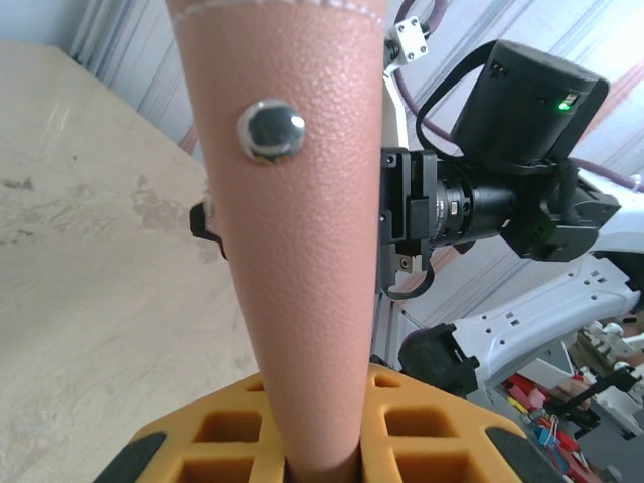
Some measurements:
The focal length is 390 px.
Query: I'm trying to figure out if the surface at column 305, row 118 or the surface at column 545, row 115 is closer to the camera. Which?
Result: the surface at column 305, row 118
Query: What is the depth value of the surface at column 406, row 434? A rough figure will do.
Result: 3 inches
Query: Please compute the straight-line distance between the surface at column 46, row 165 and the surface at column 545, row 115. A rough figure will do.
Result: 20 inches
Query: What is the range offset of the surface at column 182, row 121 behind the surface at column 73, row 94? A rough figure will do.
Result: 6 inches
